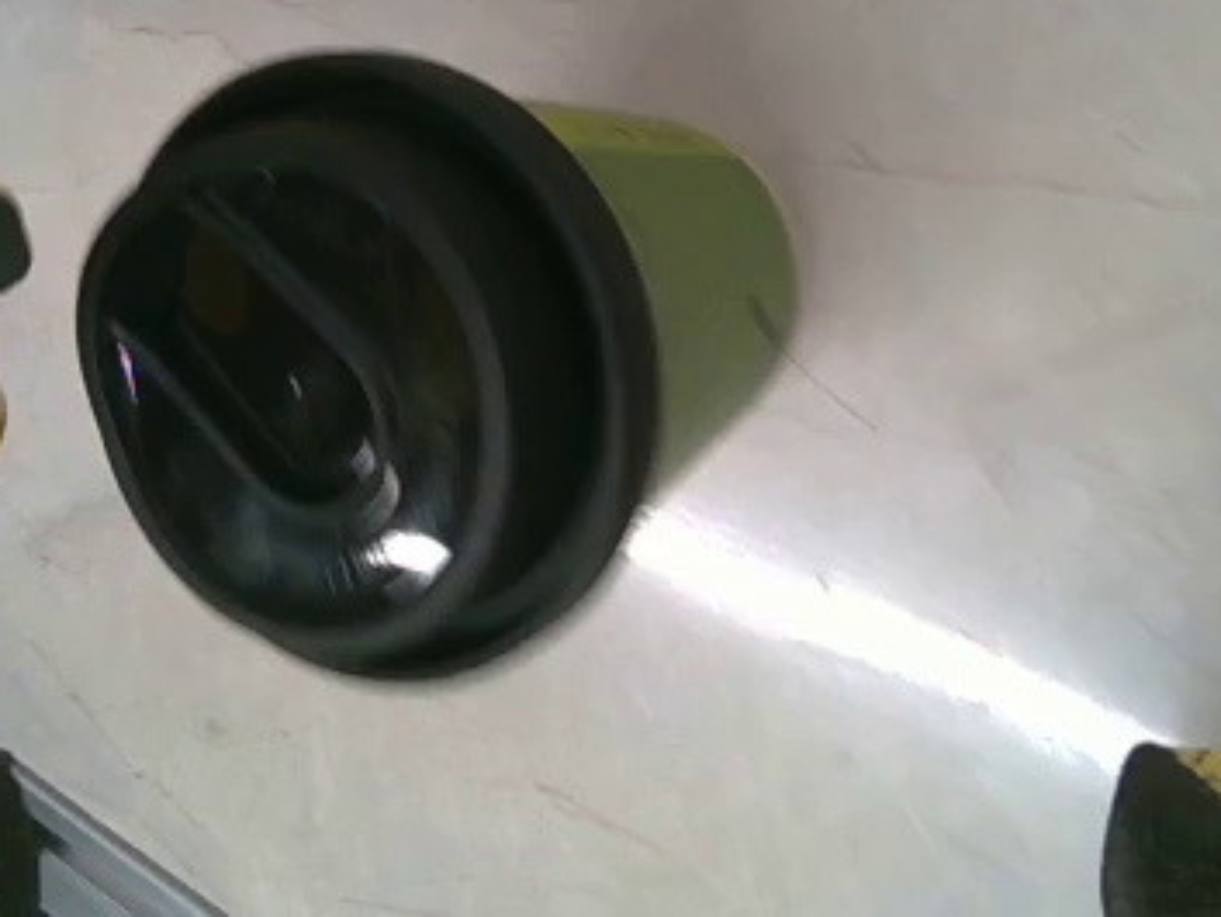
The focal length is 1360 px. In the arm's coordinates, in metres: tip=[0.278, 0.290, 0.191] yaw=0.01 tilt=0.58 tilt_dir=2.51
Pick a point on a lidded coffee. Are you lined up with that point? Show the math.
Lidded coffee: at (389, 365)
Spot straight below the gripper: (1017, 394)
Gap right in the picture ≈ -0.056 m
Gap up in the picture ≈ 0.020 m
Picture right, in the arm's axes = (cos(yaw), sin(yaw)) = (cos(0.01), sin(0.01)) = (1.000, 0.010)
Picture up, in the arm's axes = (-sin(yaw), cos(yaw)) = (-0.010, 1.000)
Move = gap right × picture right + gap up × picture up = -0.056 × (1.000, 0.010) + 0.020 × (-0.010, 1.000) = (-0.056, 0.019) m
Target = tip + move = (0.278, 0.290) + (-0.056, 0.019) = (0.222, 0.309) m
Distance to move = √((-0.056)² + 0.019²) = 0.059 m
Lined up (within 0.02 m)? 0.059 ≥ 0.02, so no
